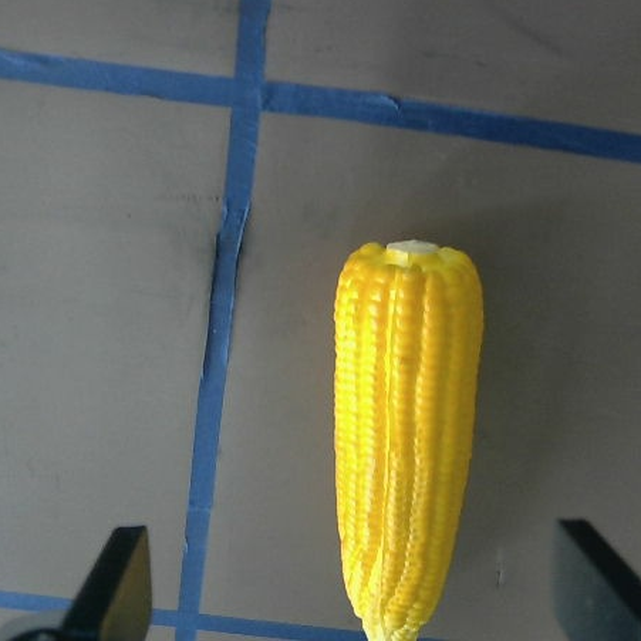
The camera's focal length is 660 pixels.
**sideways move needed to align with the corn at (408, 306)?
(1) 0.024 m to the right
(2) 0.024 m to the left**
(1)

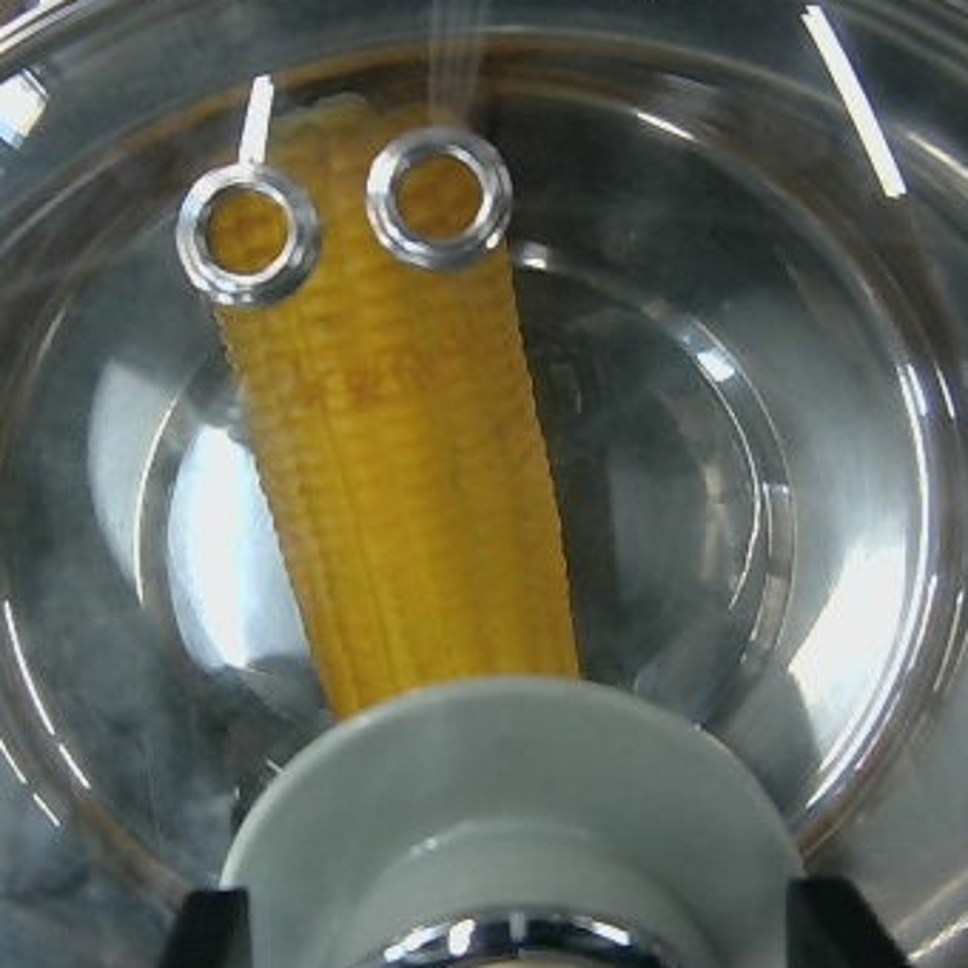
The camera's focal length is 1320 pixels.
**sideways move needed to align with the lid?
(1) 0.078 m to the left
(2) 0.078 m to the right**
(2)

